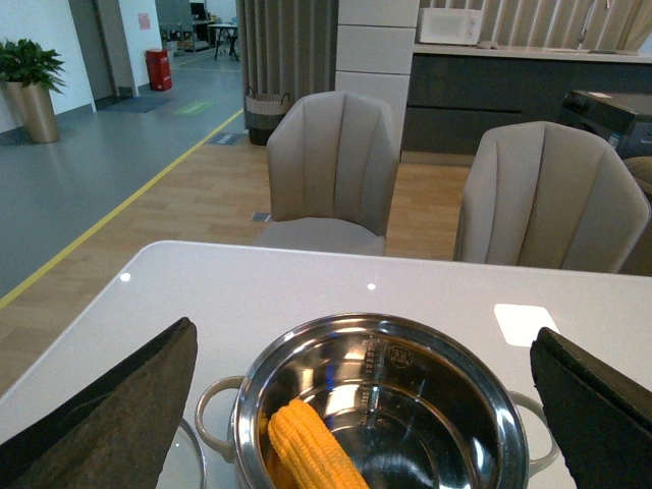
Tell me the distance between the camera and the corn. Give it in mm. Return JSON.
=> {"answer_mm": 337}
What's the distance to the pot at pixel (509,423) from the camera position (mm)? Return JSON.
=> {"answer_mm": 340}
